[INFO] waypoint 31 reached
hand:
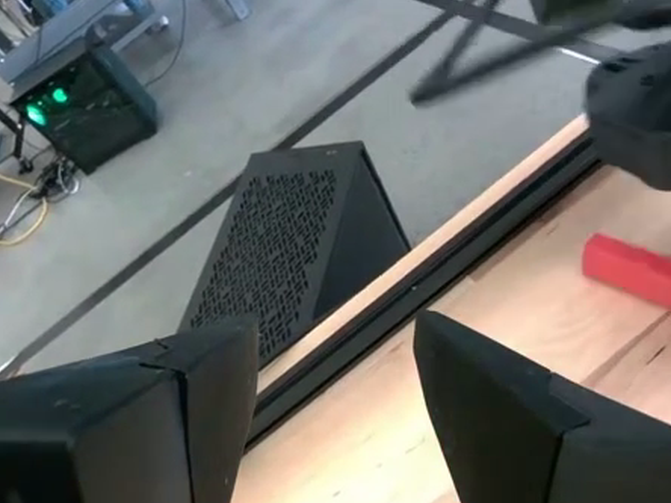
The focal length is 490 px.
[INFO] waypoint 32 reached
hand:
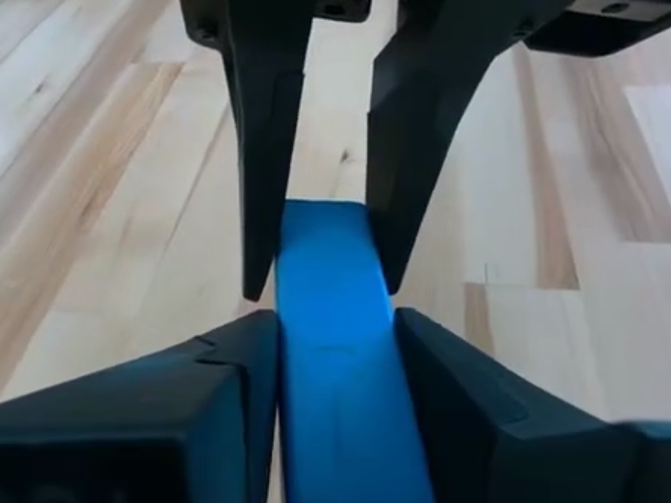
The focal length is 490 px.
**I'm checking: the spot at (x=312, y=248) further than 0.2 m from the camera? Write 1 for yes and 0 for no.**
0

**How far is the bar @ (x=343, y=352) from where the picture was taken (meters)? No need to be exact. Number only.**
0.1

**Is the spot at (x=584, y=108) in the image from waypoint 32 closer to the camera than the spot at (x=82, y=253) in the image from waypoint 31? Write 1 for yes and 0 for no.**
1

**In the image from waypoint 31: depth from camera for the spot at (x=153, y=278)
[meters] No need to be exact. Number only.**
1.8

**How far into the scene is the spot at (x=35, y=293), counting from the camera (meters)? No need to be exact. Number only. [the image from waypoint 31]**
2.0

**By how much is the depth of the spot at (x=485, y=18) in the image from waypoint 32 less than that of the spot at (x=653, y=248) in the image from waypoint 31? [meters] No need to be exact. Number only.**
0.2

